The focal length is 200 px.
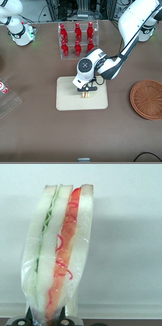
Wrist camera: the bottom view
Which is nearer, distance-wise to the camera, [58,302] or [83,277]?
[58,302]

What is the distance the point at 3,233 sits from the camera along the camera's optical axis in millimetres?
256

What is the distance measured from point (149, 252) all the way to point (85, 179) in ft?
0.439

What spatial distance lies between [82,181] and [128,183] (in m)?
0.057

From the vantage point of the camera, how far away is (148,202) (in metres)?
0.259

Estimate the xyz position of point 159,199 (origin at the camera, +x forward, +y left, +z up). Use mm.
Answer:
(259, -101, 59)

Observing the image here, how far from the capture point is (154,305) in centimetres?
30.8

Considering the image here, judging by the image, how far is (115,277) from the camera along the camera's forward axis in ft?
0.946

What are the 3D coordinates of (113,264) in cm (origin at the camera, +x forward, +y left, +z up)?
(28.2, -4.5, -2.8)

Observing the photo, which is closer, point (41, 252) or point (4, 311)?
point (41, 252)

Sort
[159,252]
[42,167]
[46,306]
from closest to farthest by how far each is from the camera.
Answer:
[46,306] → [42,167] → [159,252]

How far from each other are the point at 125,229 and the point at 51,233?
152 millimetres

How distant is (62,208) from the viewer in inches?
6.04

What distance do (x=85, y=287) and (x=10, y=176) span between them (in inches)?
7.24

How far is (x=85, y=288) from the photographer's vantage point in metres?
0.290

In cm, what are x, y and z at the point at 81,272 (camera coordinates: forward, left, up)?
(13.2, 0.0, -1.9)

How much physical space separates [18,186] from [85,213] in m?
0.131

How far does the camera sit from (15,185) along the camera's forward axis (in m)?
0.239

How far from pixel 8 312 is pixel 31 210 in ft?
0.536

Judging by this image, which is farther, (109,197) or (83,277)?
(83,277)

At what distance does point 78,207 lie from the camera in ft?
0.503

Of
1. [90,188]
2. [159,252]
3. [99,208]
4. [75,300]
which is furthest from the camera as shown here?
[159,252]

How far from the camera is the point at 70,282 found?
130mm
